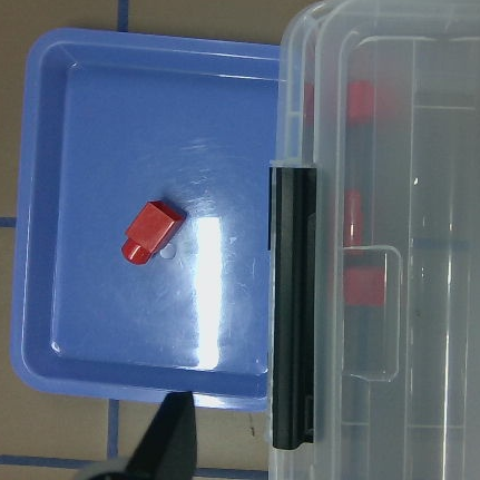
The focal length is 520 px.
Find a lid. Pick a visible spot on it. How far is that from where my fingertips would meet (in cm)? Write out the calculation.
Where the fingertips would meet: at (349, 400), depth ≈ 16.0 cm
Lid: at (139, 118), depth ≈ 47.9 cm
Forward = object depth - fingertip depth = 47.9 - 16.0 = 31.9 cm
Right of the fingertips ≈ -17.0 cm
Down from the fingertips ≈ -14.7 cm
Total distance = sqrt(forward^2 + right^2 + down^2) = sqrt(31.9^2 + (-17.0)^2 + (-14.7)^2) = 39.0 cm
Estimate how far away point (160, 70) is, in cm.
47.4
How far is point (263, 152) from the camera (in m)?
0.48
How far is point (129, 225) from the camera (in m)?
0.46
